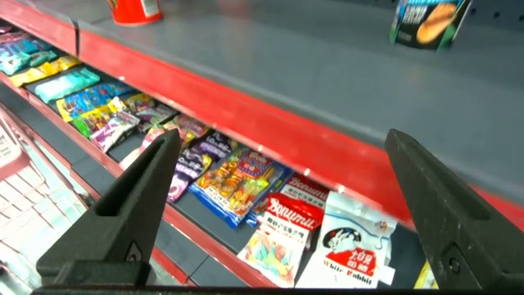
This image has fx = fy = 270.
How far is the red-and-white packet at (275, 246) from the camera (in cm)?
54.7
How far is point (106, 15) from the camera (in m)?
0.400
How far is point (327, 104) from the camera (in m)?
0.216
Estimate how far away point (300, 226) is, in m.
0.548
